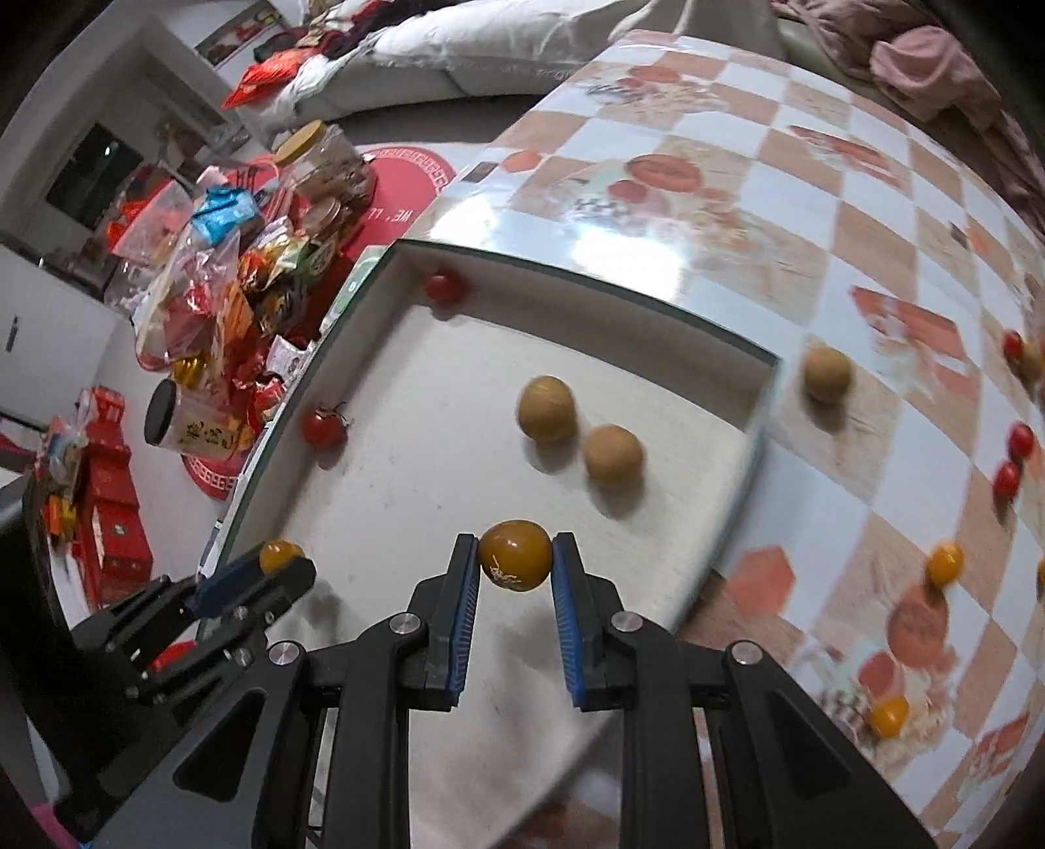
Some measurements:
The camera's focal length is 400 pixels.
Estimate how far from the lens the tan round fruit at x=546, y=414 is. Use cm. 16.1 cm
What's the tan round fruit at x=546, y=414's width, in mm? 24 mm
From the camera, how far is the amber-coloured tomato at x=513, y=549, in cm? 11.0 cm
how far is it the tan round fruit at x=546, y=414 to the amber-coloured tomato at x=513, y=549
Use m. 0.067 m
